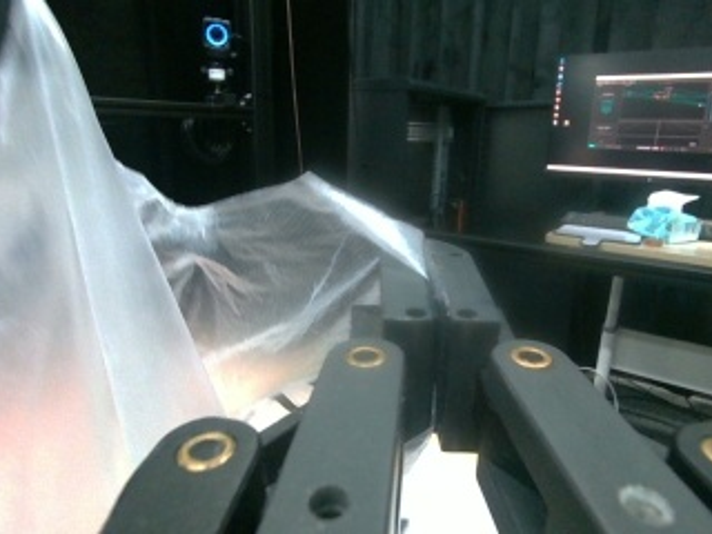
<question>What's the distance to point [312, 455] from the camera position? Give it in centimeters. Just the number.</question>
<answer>5.3</answer>
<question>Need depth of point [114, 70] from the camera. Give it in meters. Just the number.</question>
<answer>1.222</answer>
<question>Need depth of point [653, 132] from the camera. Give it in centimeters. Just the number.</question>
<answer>132.3</answer>
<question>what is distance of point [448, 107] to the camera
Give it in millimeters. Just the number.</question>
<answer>1980</answer>
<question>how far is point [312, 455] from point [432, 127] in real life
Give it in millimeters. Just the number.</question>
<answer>2061</answer>
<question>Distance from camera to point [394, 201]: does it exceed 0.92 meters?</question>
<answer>Yep</answer>
